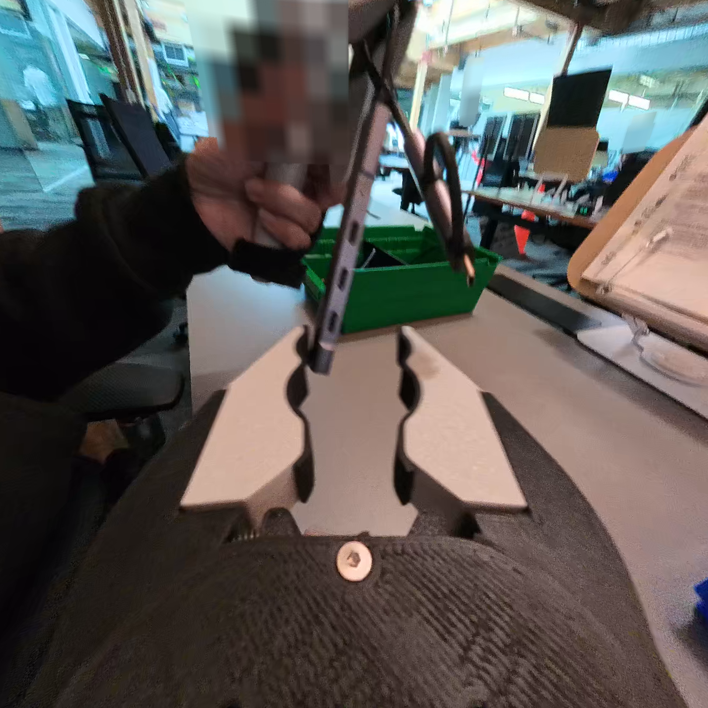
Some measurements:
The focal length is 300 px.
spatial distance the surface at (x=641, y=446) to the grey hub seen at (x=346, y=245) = 40.2 cm
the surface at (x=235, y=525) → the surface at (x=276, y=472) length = 1.2 cm
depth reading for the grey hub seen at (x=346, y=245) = 11.6 cm
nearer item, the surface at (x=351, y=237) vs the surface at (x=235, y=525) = The surface at (x=235, y=525)
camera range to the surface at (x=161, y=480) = 6.6 cm
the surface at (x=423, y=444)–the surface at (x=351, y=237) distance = 8.3 cm
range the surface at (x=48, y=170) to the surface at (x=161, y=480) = 618.1 cm
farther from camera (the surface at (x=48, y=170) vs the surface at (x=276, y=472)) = The surface at (x=48, y=170)
